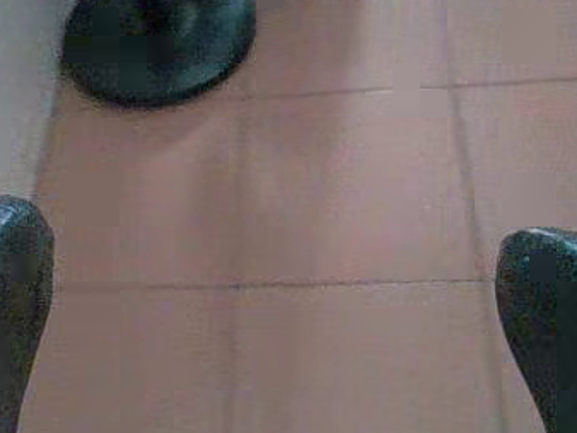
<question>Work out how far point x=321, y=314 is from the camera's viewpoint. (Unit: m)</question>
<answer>Roughly 0.84 m.</answer>
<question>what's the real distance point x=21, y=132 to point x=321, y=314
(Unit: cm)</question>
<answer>Around 45 cm.</answer>
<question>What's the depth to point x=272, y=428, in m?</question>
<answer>Roughly 0.78 m.</answer>
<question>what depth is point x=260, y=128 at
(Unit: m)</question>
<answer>Close to 0.95 m.</answer>
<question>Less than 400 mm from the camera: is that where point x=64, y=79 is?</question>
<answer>no</answer>
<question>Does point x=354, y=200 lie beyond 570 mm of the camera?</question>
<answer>yes</answer>
